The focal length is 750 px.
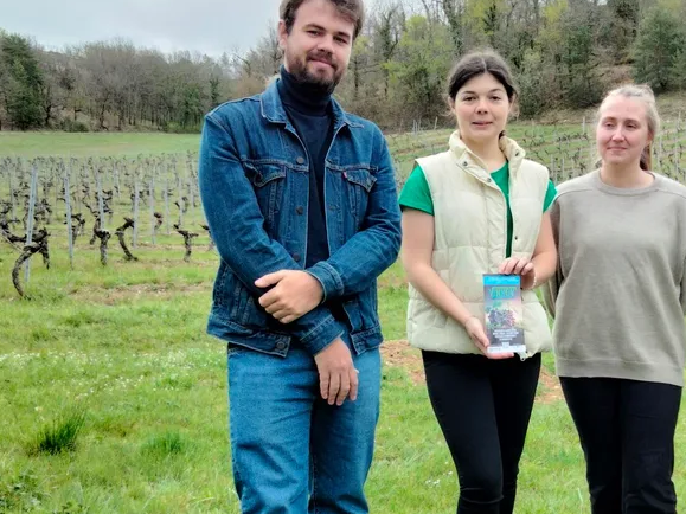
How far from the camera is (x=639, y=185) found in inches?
115

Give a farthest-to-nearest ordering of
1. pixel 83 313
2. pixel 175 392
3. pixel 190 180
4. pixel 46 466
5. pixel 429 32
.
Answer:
pixel 429 32 → pixel 190 180 → pixel 83 313 → pixel 175 392 → pixel 46 466

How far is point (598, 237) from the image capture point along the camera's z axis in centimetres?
282

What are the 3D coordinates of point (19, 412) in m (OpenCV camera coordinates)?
(-2.39, 1.17, 5.79)

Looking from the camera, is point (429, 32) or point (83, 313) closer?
point (83, 313)

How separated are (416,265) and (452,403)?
20.1 inches

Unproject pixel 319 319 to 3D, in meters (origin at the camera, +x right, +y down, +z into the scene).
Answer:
(-0.07, 0.19, 2.31)

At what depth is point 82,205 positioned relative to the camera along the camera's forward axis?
3350 cm

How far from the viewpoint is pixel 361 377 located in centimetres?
248

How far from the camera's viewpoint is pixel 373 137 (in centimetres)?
270

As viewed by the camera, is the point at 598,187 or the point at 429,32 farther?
the point at 429,32

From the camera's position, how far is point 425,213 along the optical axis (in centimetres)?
277

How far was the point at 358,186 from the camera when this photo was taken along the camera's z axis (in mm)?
2576

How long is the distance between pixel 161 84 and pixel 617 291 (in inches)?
3194

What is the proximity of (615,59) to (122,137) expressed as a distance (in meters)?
44.1

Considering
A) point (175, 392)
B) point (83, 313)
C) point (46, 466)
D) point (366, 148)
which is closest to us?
point (366, 148)

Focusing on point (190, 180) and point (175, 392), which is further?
point (190, 180)

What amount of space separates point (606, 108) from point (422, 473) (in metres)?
3.16

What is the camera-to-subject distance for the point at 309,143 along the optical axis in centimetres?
254

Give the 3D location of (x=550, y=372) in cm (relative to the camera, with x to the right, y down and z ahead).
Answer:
(261, 145, 912)

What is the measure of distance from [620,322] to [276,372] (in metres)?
1.32

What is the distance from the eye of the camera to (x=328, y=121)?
260 centimetres

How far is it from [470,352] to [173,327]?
941 centimetres
